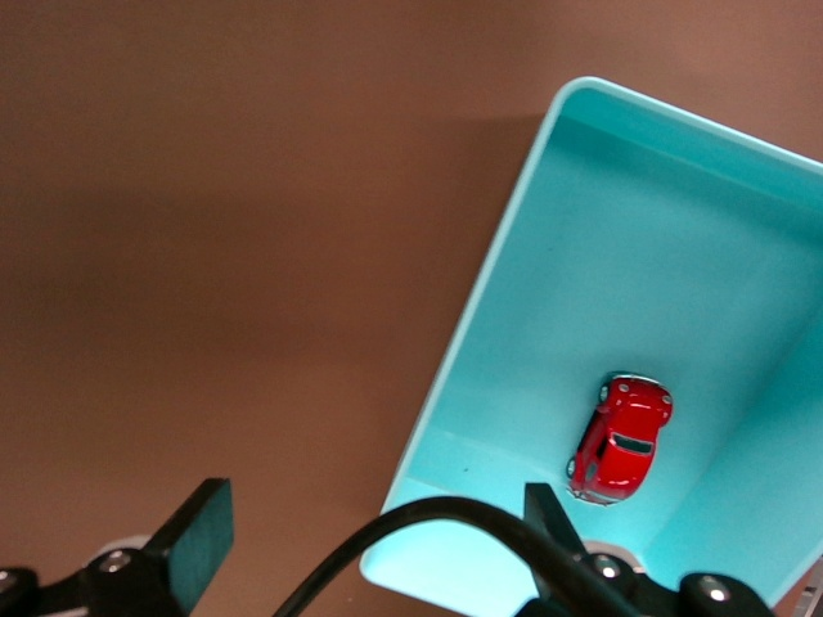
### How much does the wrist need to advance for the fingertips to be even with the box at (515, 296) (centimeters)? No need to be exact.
Approximately 18 centimeters.

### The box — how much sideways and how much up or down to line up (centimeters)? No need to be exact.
8 centimeters to the right and 5 centimeters up, roughly.

